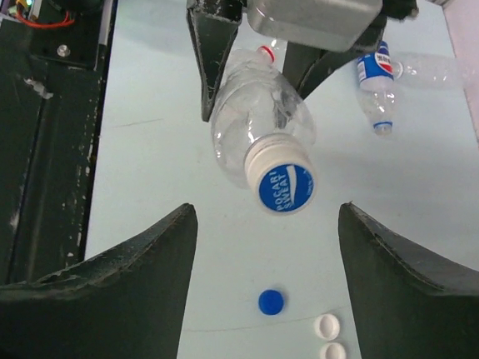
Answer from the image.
In the direction the fingers point, how far is the white bottle cap near (281,174) ahead of the jaws in inches? Return JSON.
Answer: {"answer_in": 0.5}
Measure the sideways offset of the blue cap near (271,301) from the jaws. I need it in inches. Return JSON. Positive means right.
Answer: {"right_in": 0.2}
Along the gripper's pointing direction, would the blue cap near (271,301) lie beyond a 5 inches advance? Return JSON.
Answer: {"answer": false}
